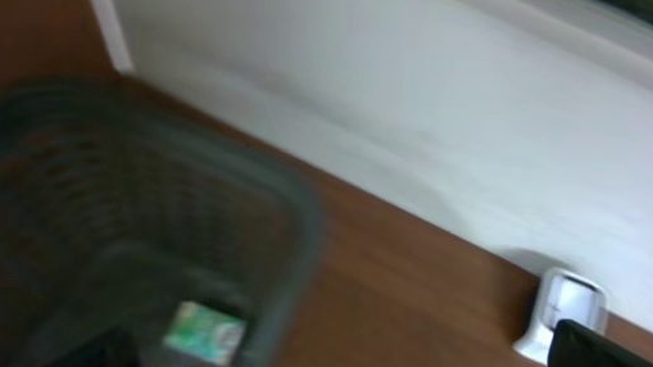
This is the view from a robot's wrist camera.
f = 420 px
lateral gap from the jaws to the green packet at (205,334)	Left: 16.6 cm
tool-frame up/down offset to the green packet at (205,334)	Down: 28.1 cm
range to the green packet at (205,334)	48.2 cm
